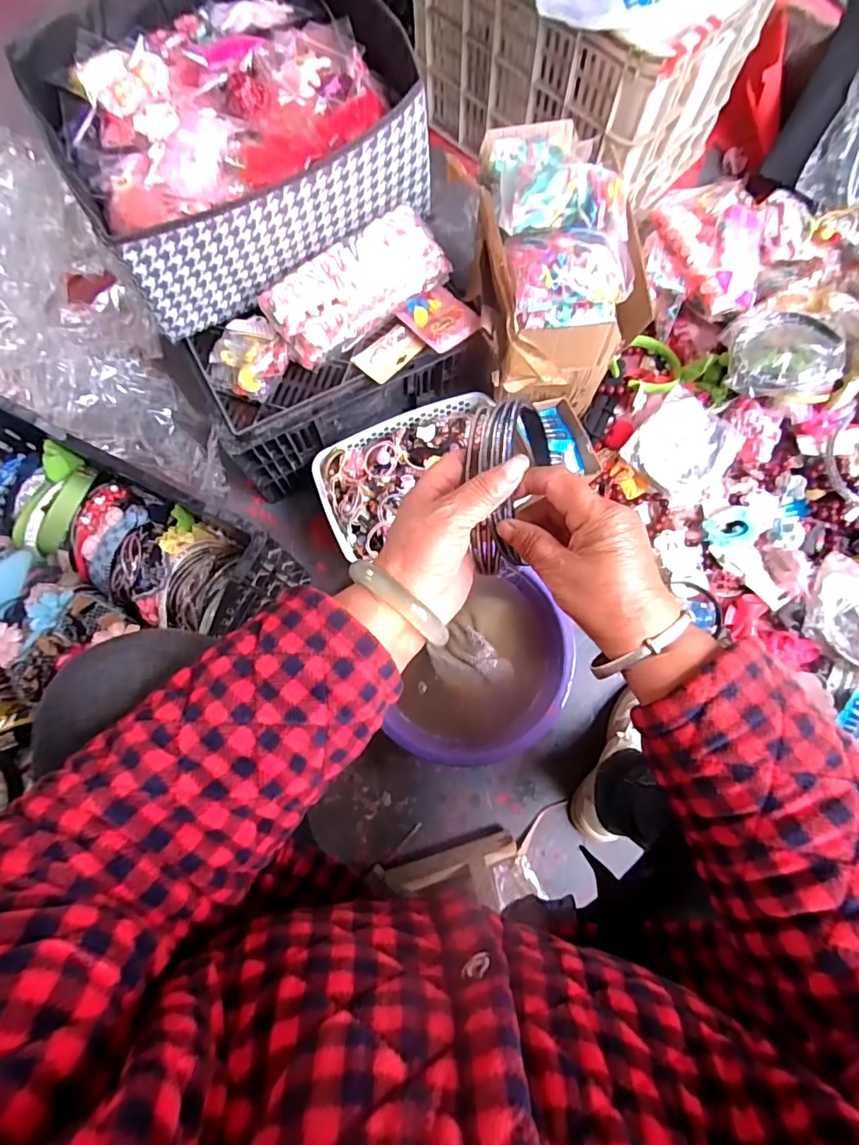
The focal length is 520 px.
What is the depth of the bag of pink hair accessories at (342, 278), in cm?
66.0
